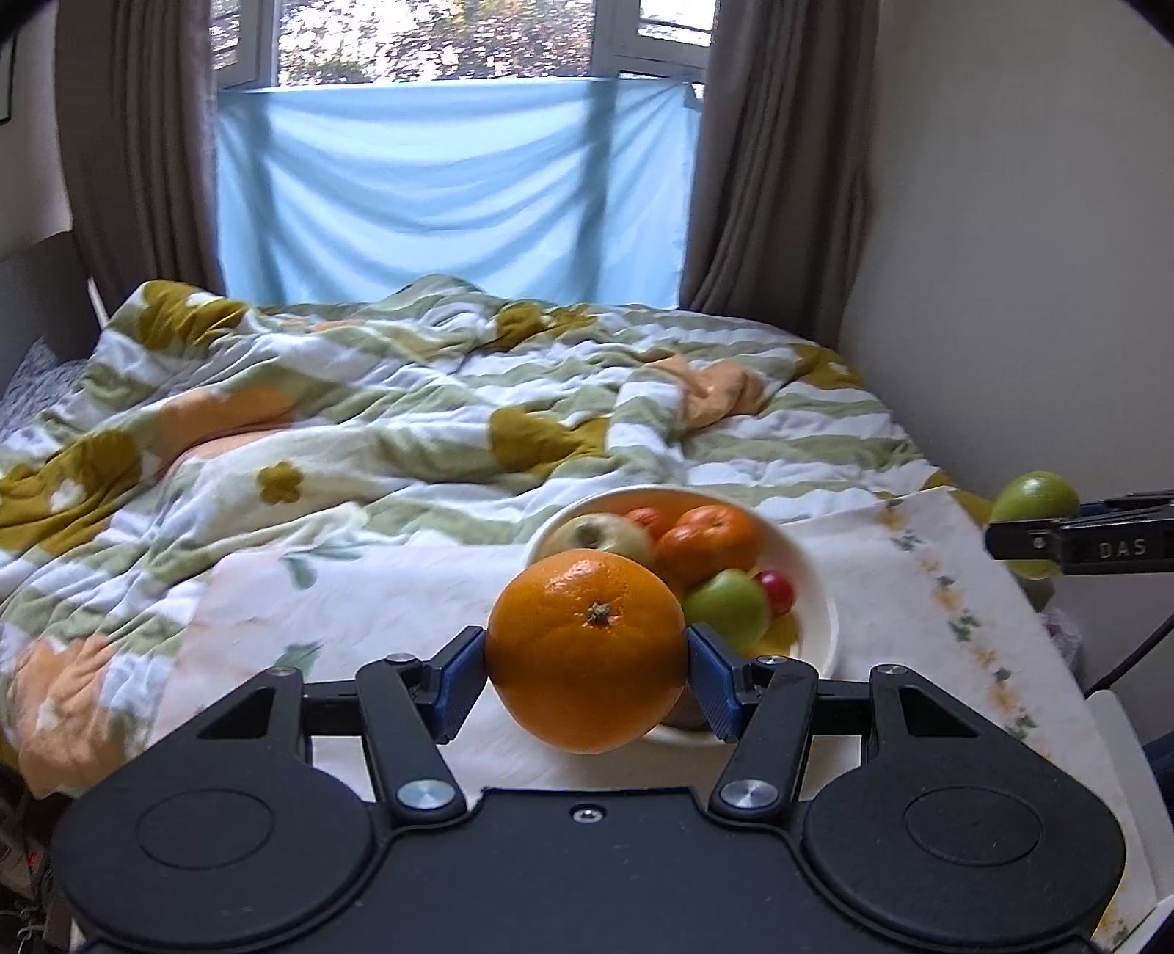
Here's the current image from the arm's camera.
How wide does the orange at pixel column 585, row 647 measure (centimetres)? Just about 5.1 cm.
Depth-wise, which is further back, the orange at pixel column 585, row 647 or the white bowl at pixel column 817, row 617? The white bowl is further.
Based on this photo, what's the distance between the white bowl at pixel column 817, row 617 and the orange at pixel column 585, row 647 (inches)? Roughly 9.6 in.
